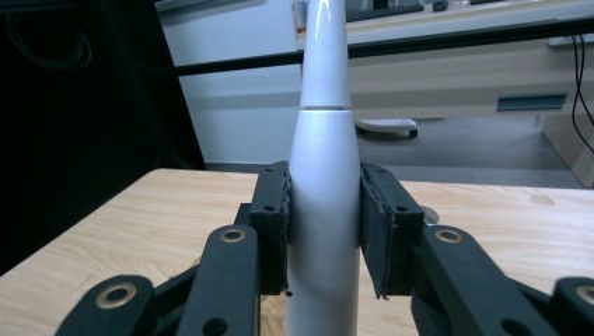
Depth comparison of the surface at x=343, y=66 and the surface at x=355, y=41: the farther is the surface at x=355, y=41.
Depth comparison of the toothbrush located at x=322, y=203 and the surface at x=152, y=83: the farther is the surface at x=152, y=83.
Depth comparison of the surface at x=369, y=102 and the surface at x=551, y=35: the farther is the surface at x=369, y=102.
Depth comparison of the surface at x=485, y=25 and the surface at x=341, y=263: the farther is the surface at x=485, y=25.
Taking depth into account, the surface at x=341, y=263 and the toothbrush located at x=322, y=203 are 2.0 centimeters apart.
